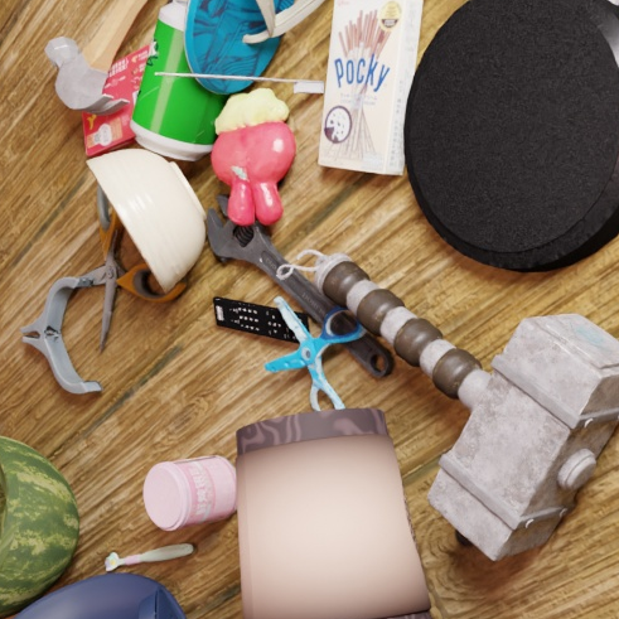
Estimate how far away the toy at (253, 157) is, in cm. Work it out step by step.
Edge pixels: (252, 89), (252, 224)
Actual size across the line of sight ≈ 12.7 cm
Size in the image = 224 - 89 = 135 px
Focal length ≈ 1160 px
Distance from the camera = focal length · actual size / size in the image = 1160 · 12.7 / 135 = 109.1 cm
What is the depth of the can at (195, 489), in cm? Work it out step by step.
Edge pixels: (142, 493), (236, 493)
Actual size across the line of sight ≈ 9.3 cm
Size in the image = 236 - 142 = 94 px
Distance from the camera = focal length · actual size / size in the image = 1160 · 9.3 / 94 = 114.8 cm
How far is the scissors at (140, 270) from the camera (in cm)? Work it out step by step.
Edge pixels: (98, 184), (98, 348)
Actual size across the line of sight ≈ 18.1 cm
Size in the image = 348 - 184 = 164 px
Distance from the camera = focal length · actual size / size in the image = 1160 · 18.1 / 164 = 128.0 cm
